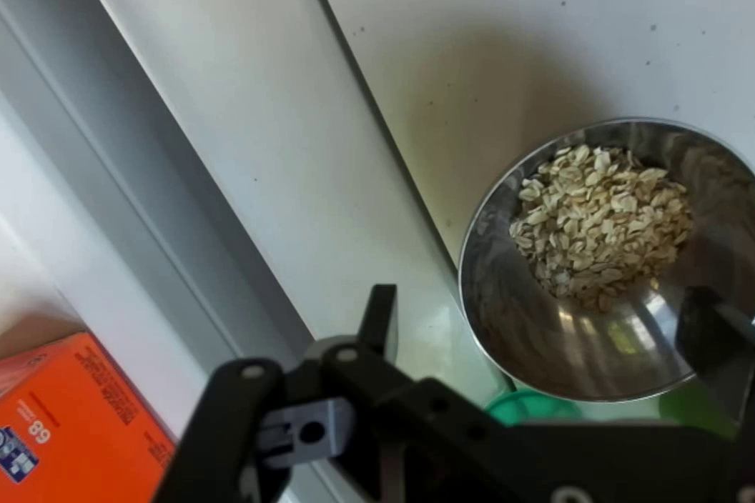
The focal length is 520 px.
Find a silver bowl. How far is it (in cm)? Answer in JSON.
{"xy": [587, 355], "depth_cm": 24.7}
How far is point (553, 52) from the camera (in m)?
0.23
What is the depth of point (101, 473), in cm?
26.0
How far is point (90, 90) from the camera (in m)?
0.28
